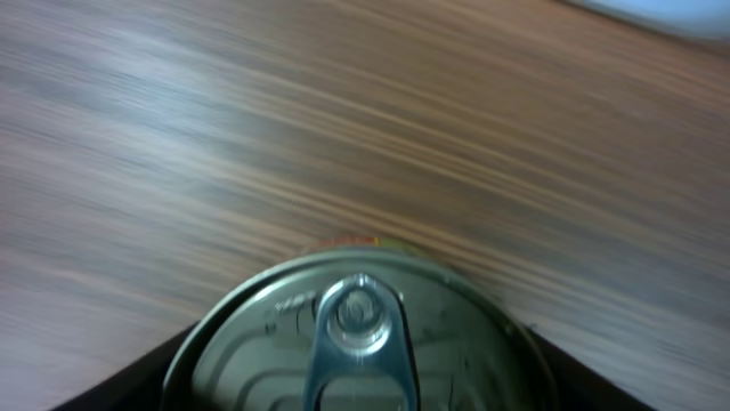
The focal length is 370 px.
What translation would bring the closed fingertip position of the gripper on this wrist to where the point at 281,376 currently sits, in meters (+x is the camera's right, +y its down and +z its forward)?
(-0.016, 0.001, -0.019)

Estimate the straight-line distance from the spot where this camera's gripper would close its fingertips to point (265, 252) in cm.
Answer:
3.4

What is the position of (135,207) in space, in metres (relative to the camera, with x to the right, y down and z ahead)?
(-0.062, 0.001, 0.101)

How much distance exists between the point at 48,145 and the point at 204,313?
63mm

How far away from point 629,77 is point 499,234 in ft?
0.179

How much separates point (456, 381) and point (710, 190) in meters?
0.088

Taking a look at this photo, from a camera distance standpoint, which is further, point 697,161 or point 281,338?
point 697,161

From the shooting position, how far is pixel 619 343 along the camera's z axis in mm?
101

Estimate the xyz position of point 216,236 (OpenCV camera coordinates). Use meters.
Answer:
(-0.040, 0.009, 0.101)

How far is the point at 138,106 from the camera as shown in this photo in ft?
0.327

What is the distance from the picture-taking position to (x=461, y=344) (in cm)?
7.7

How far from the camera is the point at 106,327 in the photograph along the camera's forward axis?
0.102 meters

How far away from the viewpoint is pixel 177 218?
0.101 meters

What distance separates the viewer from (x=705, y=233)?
0.099 meters

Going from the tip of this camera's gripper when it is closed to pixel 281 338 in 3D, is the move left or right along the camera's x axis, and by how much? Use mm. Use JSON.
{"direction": "left", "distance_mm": 17}

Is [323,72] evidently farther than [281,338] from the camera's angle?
Yes

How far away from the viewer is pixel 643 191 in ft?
0.325

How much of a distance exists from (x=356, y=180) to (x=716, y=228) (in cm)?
9.8

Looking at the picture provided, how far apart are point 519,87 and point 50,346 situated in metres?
0.147

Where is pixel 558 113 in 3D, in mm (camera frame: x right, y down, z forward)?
(53, -24, 98)

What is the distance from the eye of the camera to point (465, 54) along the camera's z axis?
3.86 inches

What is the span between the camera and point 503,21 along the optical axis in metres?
0.098

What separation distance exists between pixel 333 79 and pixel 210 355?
73 millimetres
